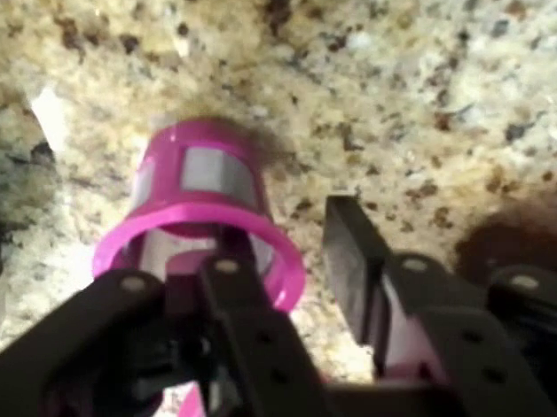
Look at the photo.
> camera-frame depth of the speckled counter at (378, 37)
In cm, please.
17.9
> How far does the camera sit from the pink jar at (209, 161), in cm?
17.0
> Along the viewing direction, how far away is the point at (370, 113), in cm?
19.1
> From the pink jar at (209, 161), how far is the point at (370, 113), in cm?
5.1
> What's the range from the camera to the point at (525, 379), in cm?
9.7
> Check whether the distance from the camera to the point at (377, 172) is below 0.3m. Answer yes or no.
yes
